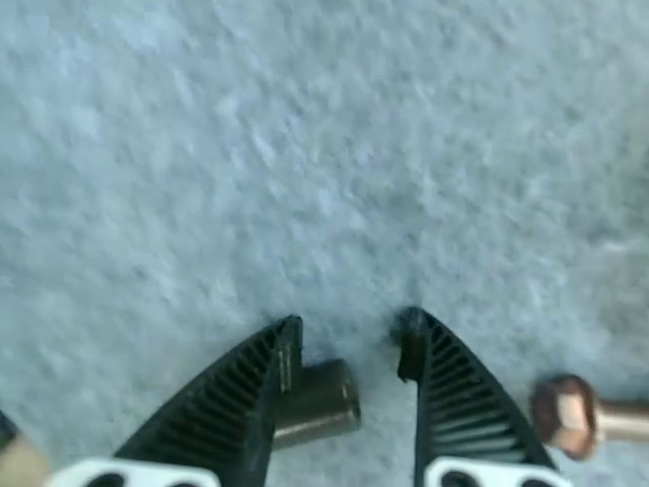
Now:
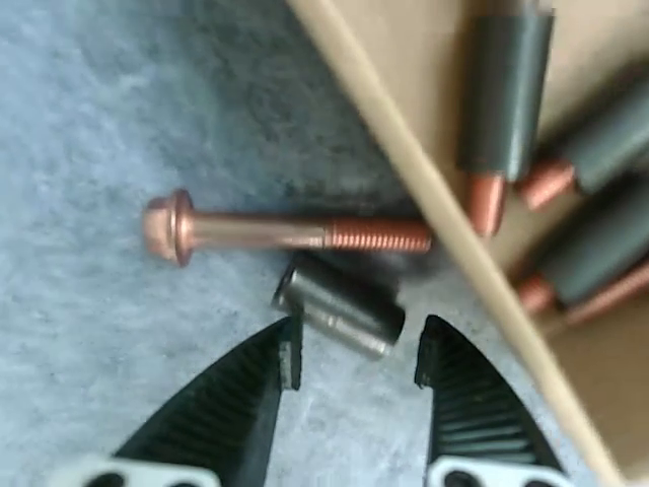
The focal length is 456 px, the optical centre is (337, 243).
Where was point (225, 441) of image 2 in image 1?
on the gripper
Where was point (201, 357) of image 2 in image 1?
out of view
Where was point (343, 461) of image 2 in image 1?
out of view
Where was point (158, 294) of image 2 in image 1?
hidden
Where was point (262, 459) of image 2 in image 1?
on the gripper
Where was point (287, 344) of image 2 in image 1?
on the gripper
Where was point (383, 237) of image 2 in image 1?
out of view
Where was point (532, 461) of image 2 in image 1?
on the gripper
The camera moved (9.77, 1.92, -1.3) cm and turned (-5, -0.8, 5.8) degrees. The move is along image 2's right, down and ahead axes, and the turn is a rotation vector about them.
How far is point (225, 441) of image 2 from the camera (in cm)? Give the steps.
Same point in image 1: it moves with the camera, so can't triangulate
Estimated depth ≈ 8.4 cm
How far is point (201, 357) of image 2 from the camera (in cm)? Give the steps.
Same point in image 1: out of view, so can't triangulate
Estimated depth ≈ 13.9 cm
